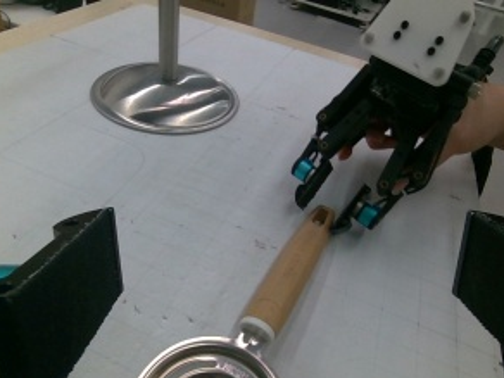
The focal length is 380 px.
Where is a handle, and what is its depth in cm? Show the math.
Position in the image: (278, 289)
Opposite edges: (275, 263), (305, 280)
Size in the image = √((305 − 275)² + (280 − 263)²) = 34 px
True size ≈ 2.1 cm
Depth = focal length × true size ÷ size in the image = 380 × 2.1 ÷ 34 = 23.5 cm
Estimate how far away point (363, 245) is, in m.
0.277
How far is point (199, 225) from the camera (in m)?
0.266
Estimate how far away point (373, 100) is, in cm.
26.5
